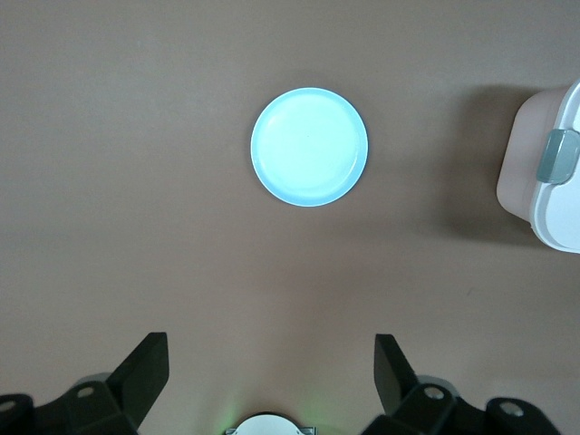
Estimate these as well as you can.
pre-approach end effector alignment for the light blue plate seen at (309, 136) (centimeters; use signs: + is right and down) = [4, -16]
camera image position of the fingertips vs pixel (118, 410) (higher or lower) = higher
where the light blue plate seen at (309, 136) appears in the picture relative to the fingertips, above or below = above
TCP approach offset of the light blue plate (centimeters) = 41
